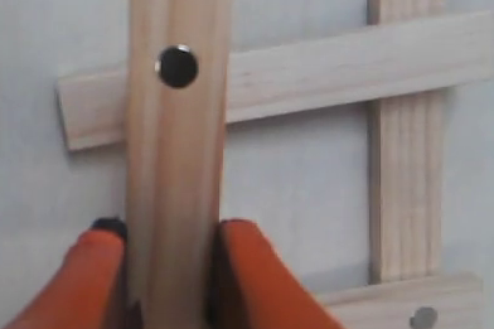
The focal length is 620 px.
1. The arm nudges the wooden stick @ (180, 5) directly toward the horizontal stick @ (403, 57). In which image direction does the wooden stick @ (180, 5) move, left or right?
right
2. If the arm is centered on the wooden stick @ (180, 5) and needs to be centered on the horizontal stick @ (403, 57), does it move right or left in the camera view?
right
